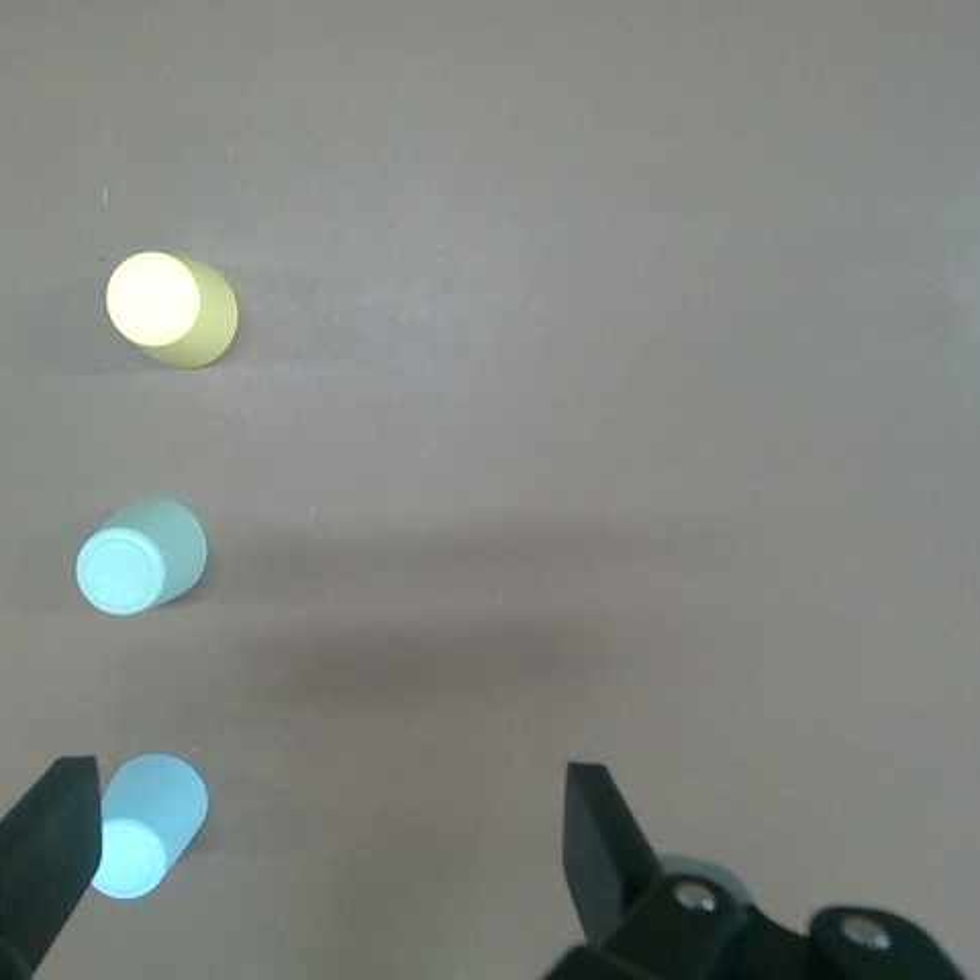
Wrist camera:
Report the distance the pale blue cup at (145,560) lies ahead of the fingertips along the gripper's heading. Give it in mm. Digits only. 327
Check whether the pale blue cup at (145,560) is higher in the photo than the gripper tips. yes
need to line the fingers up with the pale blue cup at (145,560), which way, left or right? left
